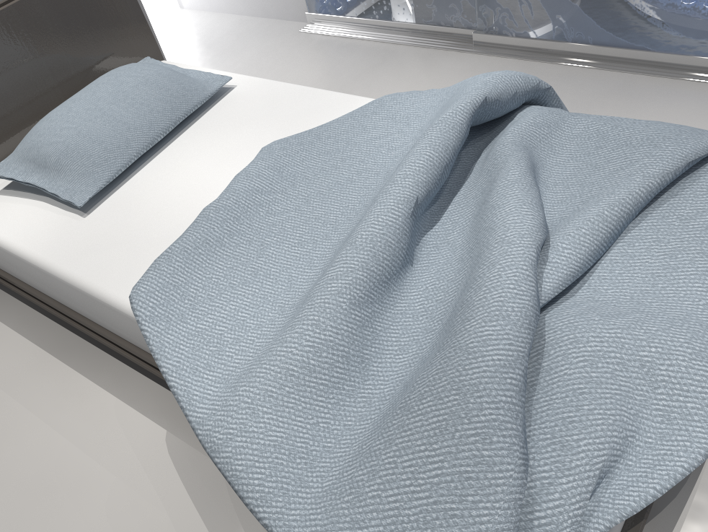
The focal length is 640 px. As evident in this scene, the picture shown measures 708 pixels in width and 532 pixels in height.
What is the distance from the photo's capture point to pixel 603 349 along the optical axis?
106 centimetres

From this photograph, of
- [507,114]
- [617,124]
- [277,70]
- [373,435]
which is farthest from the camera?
[277,70]

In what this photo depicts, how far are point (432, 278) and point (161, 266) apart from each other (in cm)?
62

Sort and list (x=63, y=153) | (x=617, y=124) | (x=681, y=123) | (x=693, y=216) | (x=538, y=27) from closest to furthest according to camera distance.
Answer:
(x=693, y=216), (x=617, y=124), (x=63, y=153), (x=681, y=123), (x=538, y=27)

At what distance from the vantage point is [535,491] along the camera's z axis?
94 centimetres

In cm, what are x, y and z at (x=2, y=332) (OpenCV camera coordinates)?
(-120, 23, 218)

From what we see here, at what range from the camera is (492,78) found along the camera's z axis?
160 cm

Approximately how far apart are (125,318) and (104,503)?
1.62ft

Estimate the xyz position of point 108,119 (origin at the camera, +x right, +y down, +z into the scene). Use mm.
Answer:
(-744, -444, 1936)

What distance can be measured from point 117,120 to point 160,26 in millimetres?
2301

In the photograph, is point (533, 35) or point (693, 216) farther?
point (533, 35)

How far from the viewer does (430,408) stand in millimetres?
998

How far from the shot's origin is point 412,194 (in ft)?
4.45

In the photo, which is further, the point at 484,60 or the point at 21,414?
the point at 484,60

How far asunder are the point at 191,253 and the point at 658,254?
1003 millimetres

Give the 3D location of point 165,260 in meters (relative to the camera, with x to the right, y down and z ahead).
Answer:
(-0.43, -0.01, 1.47)

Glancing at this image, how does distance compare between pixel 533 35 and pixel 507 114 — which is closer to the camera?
pixel 507 114

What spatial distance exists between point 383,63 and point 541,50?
72 cm

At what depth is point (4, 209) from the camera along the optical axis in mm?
1930

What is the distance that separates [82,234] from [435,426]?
1.22 meters

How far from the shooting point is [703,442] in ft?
3.12

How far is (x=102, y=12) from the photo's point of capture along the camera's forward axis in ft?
7.55

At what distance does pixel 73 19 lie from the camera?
2.22 metres
